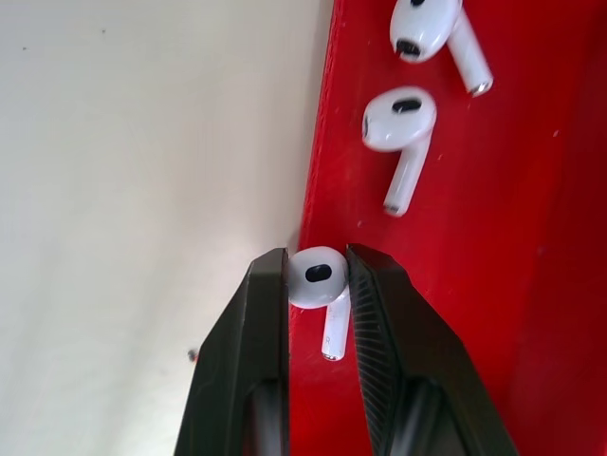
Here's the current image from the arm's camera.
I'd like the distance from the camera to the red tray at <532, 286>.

0.114 m

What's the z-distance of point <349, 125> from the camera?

0.106 m

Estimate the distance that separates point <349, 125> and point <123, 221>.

0.072 m

